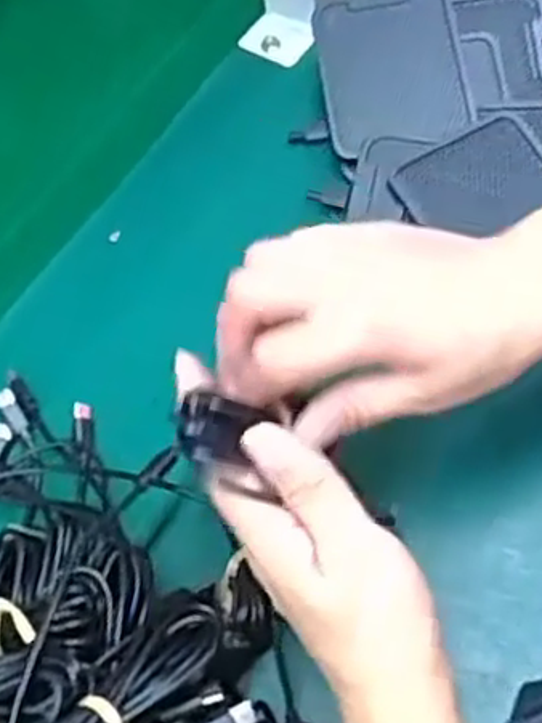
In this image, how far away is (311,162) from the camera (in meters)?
0.545

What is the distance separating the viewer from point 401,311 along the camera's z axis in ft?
1.198

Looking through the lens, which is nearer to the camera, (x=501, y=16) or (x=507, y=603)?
(x=507, y=603)

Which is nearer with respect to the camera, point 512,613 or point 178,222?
point 512,613

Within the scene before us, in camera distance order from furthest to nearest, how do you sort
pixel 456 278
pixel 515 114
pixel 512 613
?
pixel 515 114 > pixel 512 613 > pixel 456 278

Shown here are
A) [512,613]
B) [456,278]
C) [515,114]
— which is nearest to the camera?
[456,278]

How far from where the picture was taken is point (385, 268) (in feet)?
1.226

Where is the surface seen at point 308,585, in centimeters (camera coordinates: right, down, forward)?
(1.4, 7.4, 34.6)

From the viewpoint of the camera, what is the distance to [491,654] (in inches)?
16.64

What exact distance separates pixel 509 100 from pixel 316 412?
247mm

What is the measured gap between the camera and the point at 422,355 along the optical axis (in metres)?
0.362

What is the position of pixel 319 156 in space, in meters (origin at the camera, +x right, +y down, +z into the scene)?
(0.027, -0.112, 0.542)

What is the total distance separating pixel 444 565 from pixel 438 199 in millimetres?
186

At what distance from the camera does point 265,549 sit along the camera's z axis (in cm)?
35.7

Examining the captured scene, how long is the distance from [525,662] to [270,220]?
0.251 metres

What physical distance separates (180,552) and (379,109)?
0.247 meters

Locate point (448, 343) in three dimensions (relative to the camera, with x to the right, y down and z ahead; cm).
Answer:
(6.4, -0.7, 35.9)

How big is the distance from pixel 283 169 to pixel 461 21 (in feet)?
0.432

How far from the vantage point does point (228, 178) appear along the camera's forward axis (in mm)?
558

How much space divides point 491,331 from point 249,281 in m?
0.091

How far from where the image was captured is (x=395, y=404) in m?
0.374

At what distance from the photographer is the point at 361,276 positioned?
1.222ft

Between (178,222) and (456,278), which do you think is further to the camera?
(178,222)
